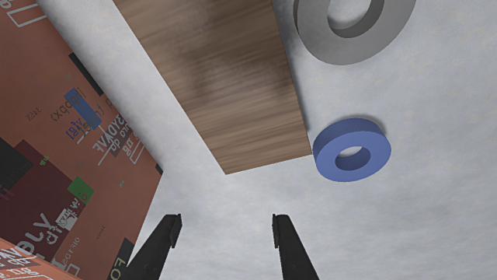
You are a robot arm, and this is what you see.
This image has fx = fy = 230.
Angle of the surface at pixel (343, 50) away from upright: 90°
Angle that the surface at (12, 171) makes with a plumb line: 0°
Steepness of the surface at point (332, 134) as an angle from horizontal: 89°
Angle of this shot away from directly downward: 41°
